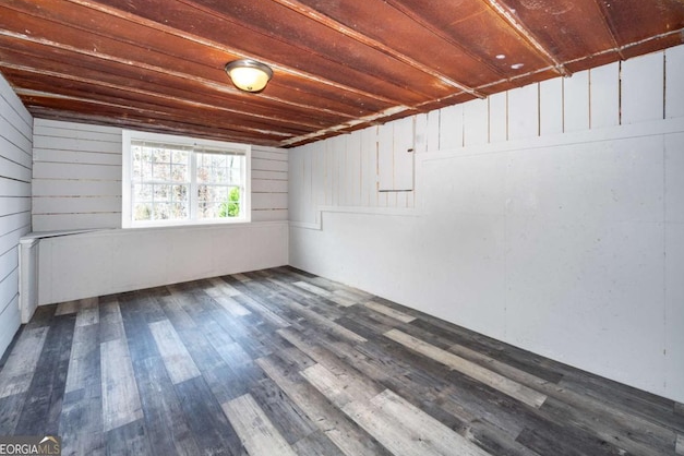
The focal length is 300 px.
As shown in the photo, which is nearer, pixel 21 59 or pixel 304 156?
pixel 21 59

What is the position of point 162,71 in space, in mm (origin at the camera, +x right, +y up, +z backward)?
(-1387, 1206, -2331)

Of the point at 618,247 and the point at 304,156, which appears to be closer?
the point at 618,247

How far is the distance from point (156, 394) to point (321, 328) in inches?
58.9

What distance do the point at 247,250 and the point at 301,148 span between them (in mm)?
2095

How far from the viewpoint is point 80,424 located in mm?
1777

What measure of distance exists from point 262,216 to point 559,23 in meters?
4.94

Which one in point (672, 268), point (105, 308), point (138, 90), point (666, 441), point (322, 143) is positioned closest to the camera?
point (666, 441)

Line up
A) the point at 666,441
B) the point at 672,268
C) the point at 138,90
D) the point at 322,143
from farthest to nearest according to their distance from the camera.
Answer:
the point at 322,143 > the point at 138,90 > the point at 672,268 > the point at 666,441

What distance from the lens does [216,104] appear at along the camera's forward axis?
10.4 feet

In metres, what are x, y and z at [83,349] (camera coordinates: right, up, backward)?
(-2.27, -1.07, -2.66)

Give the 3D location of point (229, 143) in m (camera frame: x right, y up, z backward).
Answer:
(-1.91, 1.44, -5.16)

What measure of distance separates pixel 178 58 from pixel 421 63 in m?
1.74

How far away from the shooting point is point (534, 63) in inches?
87.6

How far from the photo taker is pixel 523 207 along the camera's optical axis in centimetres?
272

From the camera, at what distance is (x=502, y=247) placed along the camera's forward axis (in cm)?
287

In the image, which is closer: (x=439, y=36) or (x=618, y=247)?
(x=439, y=36)

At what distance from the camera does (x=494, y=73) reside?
7.82 feet

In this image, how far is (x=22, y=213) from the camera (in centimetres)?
324

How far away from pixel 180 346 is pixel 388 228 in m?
2.63

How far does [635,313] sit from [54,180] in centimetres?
609

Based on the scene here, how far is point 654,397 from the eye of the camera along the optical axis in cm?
208

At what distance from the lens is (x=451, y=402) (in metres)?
2.02
